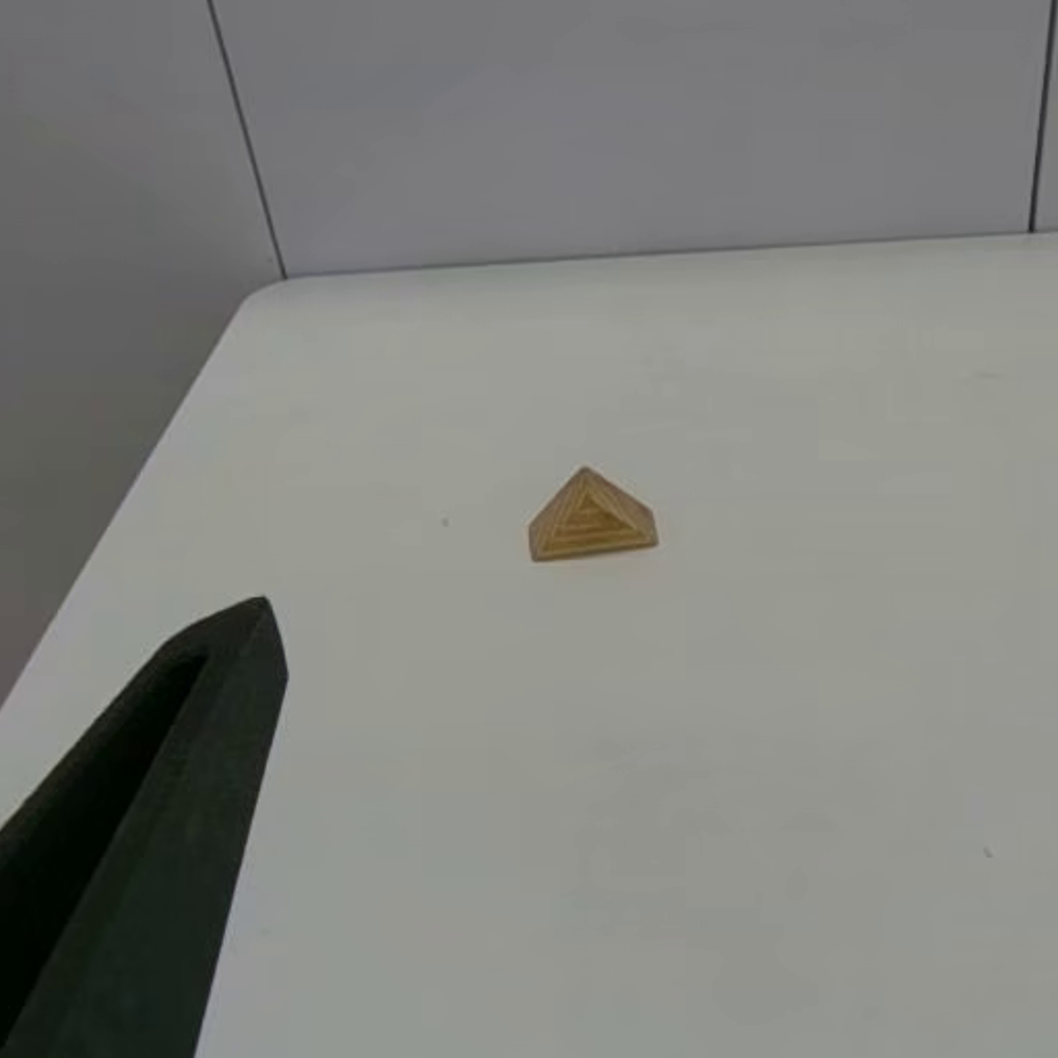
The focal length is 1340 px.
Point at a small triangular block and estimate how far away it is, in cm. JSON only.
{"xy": [589, 523], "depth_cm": 50.1}
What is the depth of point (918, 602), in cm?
47.1
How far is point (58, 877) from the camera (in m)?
0.089
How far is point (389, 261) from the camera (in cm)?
71.4
